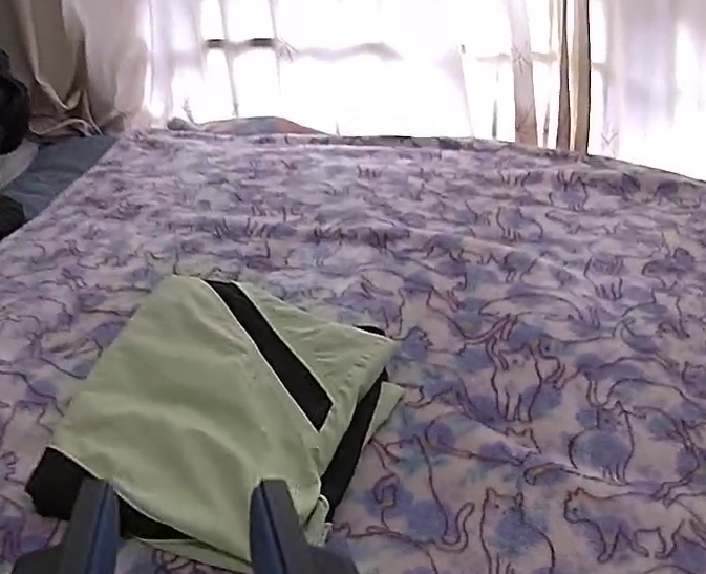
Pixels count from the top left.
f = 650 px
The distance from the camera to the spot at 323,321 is 684 mm.
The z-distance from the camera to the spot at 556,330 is 724 mm.
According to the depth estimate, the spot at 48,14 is 1171 mm from the camera.
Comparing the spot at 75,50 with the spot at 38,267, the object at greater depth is the spot at 75,50.
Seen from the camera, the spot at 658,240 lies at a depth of 912 mm.
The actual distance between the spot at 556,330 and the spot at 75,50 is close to 1119 mm.
